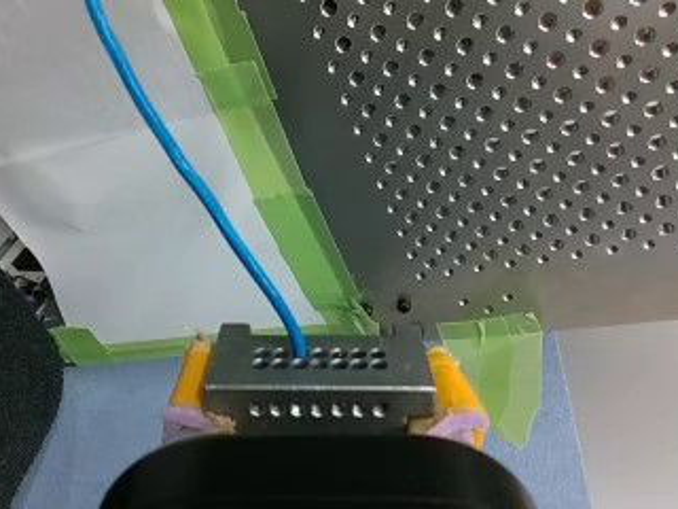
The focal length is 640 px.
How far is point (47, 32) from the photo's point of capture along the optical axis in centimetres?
39.2

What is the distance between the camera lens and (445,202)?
0.400m

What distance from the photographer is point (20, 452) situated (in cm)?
57.3

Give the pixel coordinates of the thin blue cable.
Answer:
(198,185)

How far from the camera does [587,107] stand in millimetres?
345

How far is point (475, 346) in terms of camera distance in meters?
0.483

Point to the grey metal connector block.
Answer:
(316, 367)

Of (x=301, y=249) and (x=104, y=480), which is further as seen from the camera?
(x=104, y=480)

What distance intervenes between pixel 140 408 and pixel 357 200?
41.6 cm

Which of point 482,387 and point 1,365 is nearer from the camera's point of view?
point 482,387

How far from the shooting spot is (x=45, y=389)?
0.607 metres

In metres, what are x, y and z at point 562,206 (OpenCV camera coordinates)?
(0.132, -0.028, 0.386)

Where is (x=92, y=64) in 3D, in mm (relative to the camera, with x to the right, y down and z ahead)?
(-154, -119, 398)

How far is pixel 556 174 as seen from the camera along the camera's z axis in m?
0.374

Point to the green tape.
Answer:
(291, 223)

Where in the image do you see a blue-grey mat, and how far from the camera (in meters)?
(109, 395), 0.695 meters

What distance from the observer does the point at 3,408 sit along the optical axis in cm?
55.4

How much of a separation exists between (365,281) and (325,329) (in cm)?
7.6

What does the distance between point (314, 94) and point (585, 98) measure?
0.145 metres

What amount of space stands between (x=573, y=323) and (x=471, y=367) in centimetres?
8.4

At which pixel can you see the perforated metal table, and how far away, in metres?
[547,138], 0.357 metres

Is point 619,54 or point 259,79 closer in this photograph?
point 619,54
